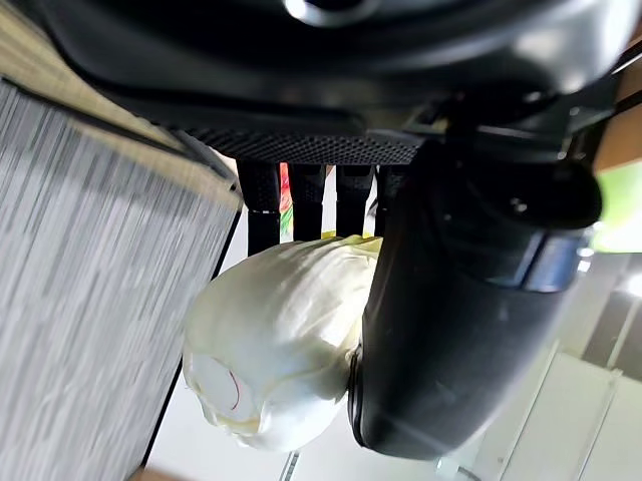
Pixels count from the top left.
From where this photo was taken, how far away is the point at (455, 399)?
about 6.3 centimetres
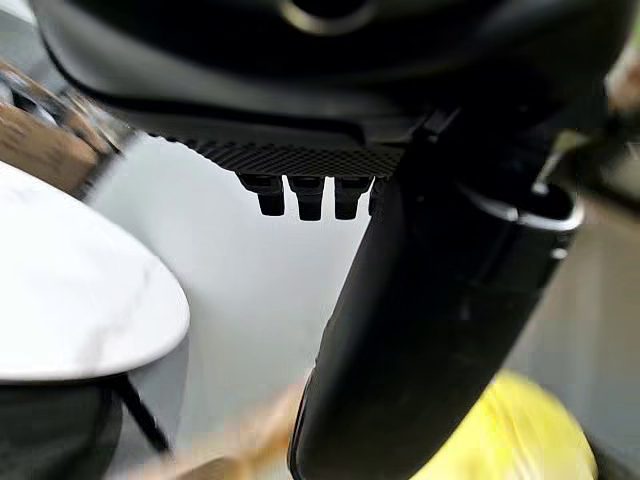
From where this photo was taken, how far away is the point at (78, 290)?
about 54.8 centimetres
